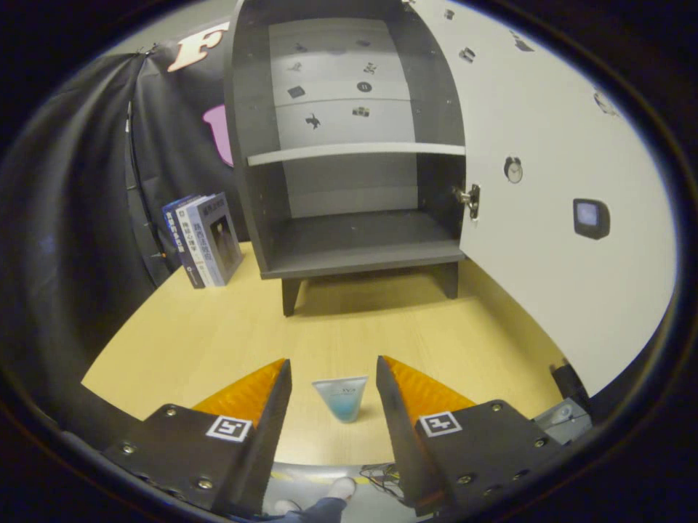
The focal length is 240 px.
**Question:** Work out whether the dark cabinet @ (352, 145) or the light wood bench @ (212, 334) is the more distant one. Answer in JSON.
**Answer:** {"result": "light wood bench"}

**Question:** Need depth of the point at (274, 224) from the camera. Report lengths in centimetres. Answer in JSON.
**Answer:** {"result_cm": 17.3}

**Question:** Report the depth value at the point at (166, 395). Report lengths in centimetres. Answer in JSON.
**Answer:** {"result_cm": 10.0}

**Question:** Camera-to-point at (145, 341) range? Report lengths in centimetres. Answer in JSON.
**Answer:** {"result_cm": 14.8}

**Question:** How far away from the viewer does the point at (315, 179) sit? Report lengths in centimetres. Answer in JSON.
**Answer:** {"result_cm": 22.5}

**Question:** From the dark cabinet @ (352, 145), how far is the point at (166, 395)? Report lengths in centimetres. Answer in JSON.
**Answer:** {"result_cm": 22.0}

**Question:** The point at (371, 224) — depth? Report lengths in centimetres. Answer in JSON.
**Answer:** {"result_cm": 20.7}

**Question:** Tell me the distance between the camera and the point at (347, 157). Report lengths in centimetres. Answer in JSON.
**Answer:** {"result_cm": 21.6}

